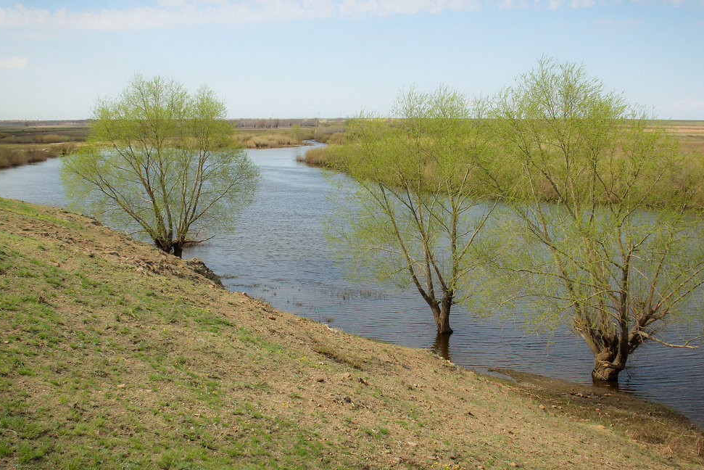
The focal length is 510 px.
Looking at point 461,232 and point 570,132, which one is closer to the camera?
point 570,132

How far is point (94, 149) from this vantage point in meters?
26.4

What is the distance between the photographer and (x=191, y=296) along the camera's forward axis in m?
12.5

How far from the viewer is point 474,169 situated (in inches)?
709

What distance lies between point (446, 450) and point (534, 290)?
25.9ft

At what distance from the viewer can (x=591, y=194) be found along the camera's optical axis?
14802mm

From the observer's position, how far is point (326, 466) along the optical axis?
21.4 feet

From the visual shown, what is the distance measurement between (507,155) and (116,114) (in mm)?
19422

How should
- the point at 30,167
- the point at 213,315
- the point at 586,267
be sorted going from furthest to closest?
the point at 30,167 → the point at 586,267 → the point at 213,315

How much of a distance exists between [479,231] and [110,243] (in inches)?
494

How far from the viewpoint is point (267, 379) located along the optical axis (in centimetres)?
896

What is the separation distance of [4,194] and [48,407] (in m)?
38.2

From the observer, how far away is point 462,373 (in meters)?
13.8

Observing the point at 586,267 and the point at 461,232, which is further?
the point at 461,232

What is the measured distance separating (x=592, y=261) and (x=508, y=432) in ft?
20.5

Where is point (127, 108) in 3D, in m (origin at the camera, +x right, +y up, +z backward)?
(-11.08, 6.27, -25.69)

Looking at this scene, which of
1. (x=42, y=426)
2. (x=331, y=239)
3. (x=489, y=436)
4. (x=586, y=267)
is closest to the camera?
(x=42, y=426)

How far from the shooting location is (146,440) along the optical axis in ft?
19.8

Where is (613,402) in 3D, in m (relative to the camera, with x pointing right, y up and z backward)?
(6.93, -4.45, -13.45)

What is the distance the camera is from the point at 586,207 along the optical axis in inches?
615

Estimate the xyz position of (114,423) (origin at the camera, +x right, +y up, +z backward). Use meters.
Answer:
(-2.82, -2.24, -6.20)

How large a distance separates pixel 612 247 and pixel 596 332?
2.71 m

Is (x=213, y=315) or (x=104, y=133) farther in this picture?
(x=104, y=133)
